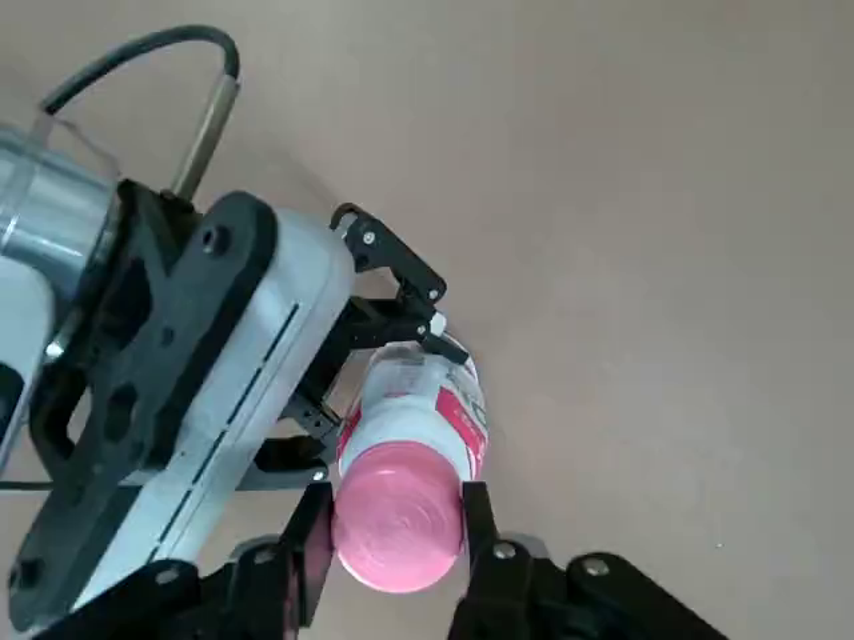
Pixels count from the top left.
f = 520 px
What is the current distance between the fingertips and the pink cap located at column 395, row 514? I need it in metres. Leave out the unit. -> 0.012
